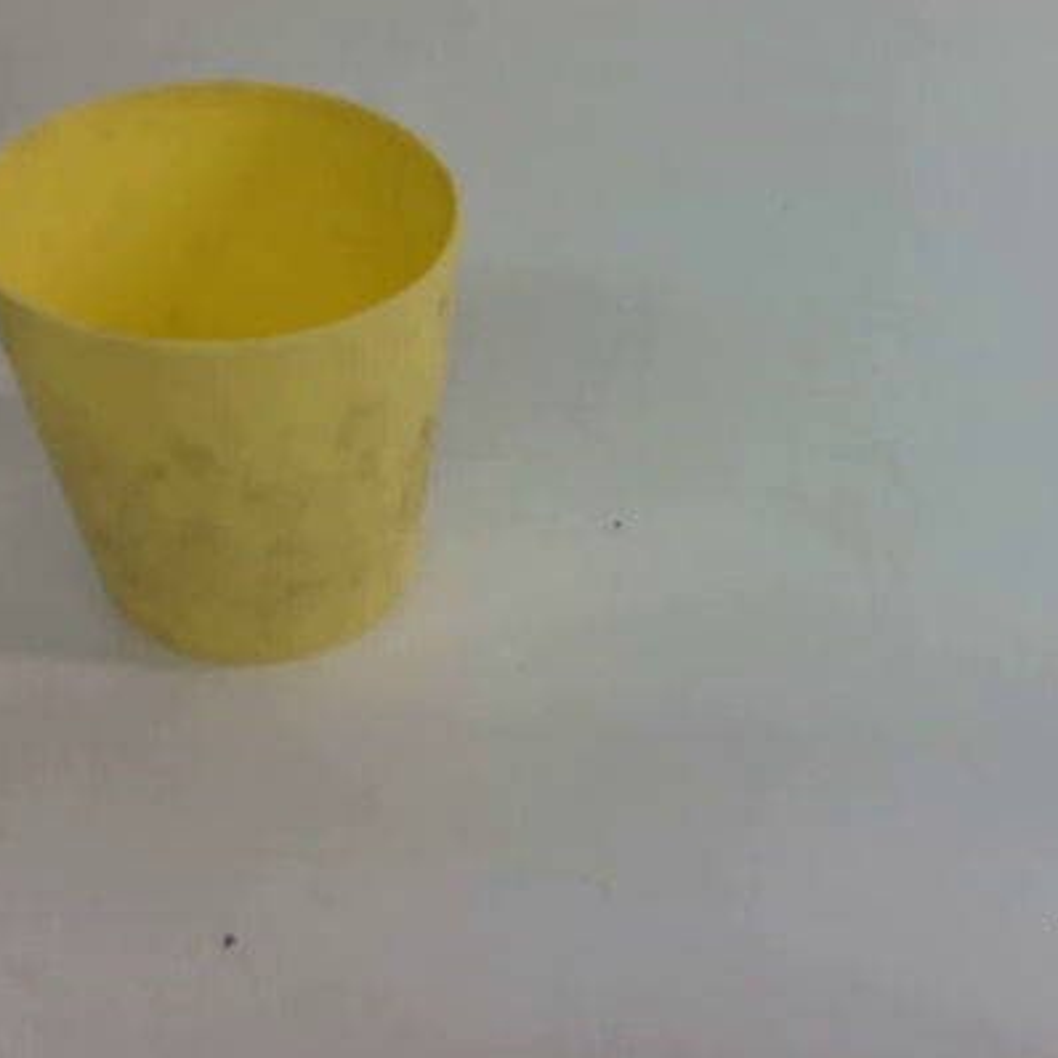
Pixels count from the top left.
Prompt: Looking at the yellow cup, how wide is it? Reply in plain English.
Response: The yellow cup has a width of 7cm.

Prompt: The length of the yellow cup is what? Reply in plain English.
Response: The estimate for the length of the yellow cup is 10cm.

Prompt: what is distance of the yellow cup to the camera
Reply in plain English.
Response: In this image, the depth of the yellow cup is roughly 31cm.

